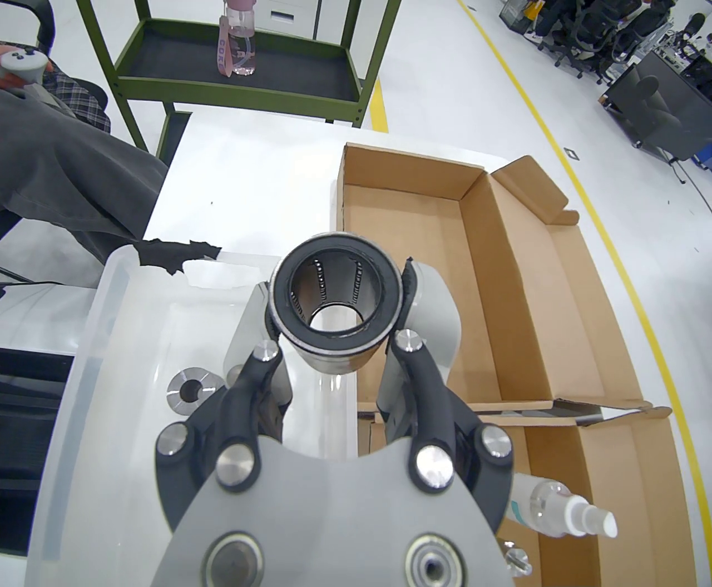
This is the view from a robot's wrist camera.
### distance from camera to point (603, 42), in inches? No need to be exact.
95 in

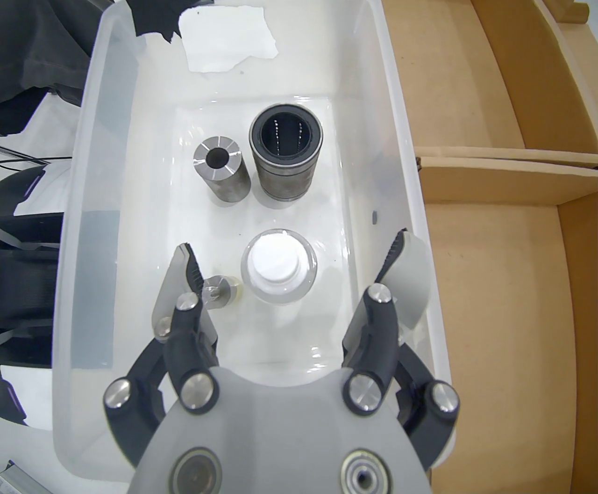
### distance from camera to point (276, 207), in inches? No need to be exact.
9 in

